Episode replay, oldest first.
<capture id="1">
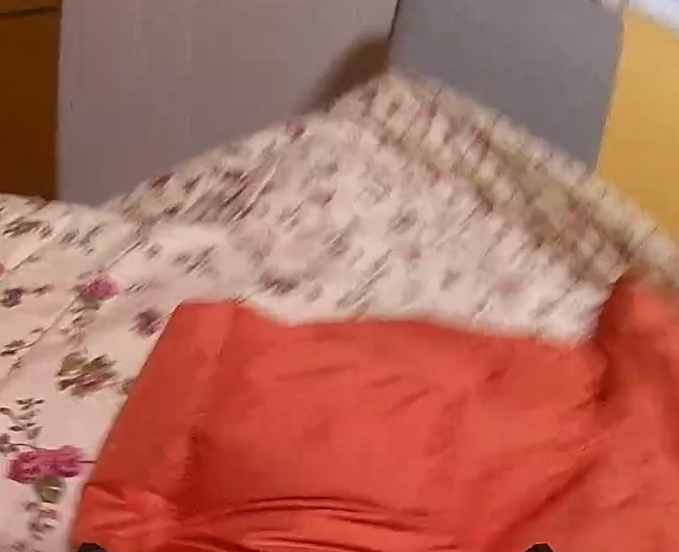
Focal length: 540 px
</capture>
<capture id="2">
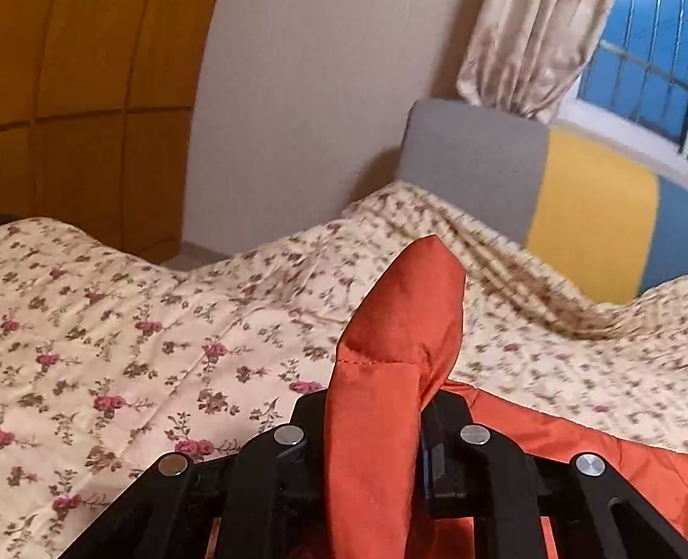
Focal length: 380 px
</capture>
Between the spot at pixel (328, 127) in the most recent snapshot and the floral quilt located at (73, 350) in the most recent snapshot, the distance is 1.183 m.
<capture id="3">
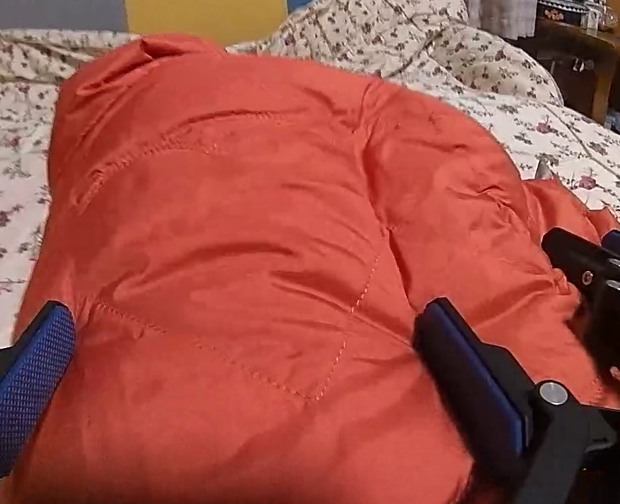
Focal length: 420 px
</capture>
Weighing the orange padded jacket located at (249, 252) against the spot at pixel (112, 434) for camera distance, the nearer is the spot at pixel (112, 434).
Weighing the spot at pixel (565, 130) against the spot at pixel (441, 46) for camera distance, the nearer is the spot at pixel (565, 130).
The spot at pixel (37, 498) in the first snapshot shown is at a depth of 0.160 m.
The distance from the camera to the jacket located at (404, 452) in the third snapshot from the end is 0.173 m.
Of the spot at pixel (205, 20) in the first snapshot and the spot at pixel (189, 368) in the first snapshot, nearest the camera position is the spot at pixel (189, 368) in the first snapshot.
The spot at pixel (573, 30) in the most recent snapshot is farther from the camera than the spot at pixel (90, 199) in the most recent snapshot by 1.024 m.
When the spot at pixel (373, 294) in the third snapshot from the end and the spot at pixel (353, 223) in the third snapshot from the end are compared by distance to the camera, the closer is the spot at pixel (373, 294) in the third snapshot from the end.
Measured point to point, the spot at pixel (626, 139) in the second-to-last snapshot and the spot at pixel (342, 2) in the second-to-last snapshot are 1.153 m apart.
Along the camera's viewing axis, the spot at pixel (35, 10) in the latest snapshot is 0.680 m out.
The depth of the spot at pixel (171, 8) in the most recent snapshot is 0.779 m.
